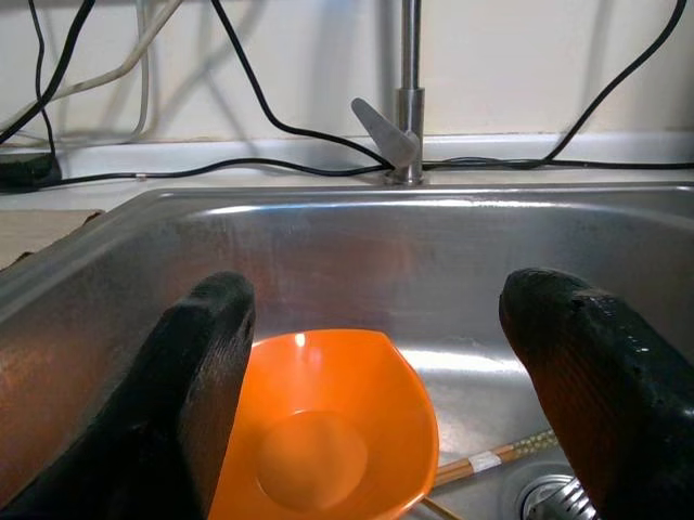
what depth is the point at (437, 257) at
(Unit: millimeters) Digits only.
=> 414
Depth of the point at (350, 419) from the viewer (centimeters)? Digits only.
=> 37.2
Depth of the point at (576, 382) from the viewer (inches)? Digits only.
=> 2.9
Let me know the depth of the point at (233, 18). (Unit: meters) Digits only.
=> 0.451
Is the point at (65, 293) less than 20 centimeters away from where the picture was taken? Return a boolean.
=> False
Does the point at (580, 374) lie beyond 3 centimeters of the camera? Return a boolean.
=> True
